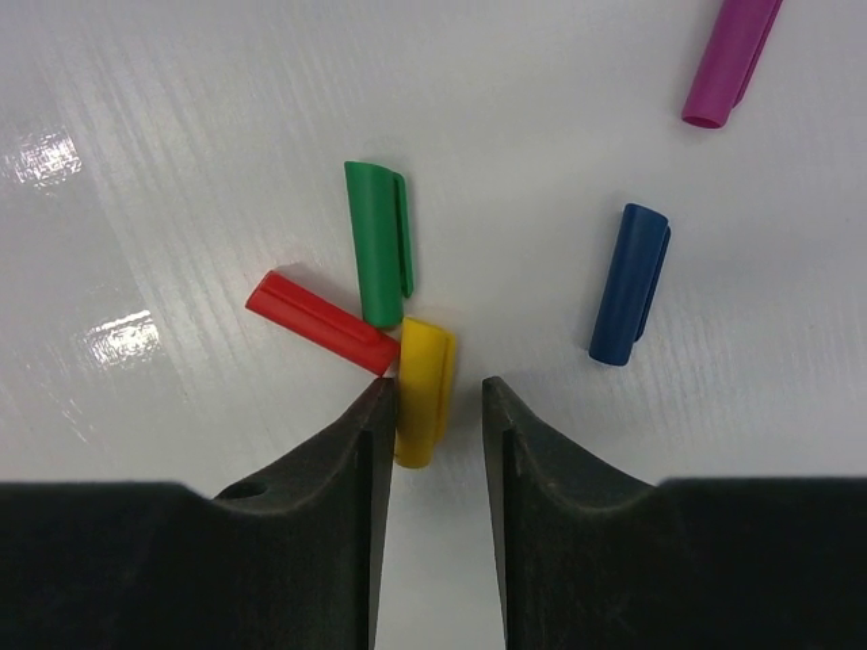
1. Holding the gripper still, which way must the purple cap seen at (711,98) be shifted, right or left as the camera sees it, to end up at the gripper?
left
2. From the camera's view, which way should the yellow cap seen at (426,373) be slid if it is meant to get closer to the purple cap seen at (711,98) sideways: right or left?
right
